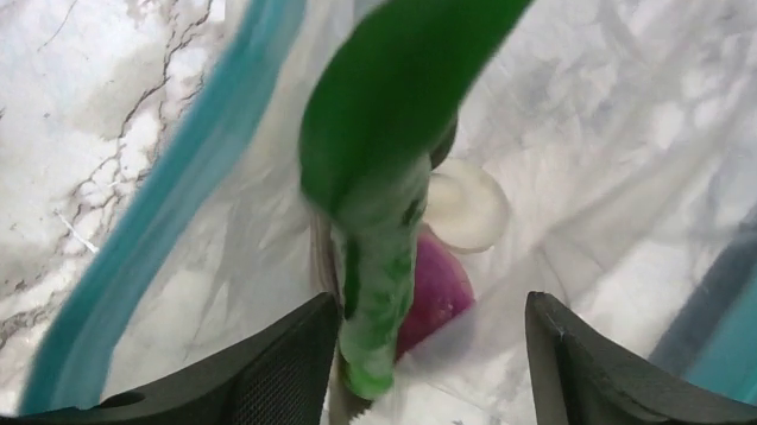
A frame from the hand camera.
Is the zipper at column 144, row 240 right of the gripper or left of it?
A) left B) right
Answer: A) left
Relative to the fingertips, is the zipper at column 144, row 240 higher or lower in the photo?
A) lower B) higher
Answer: B) higher
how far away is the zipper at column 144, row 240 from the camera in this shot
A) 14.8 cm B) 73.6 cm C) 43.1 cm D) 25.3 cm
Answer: D) 25.3 cm
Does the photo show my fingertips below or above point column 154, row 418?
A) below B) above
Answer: B) above
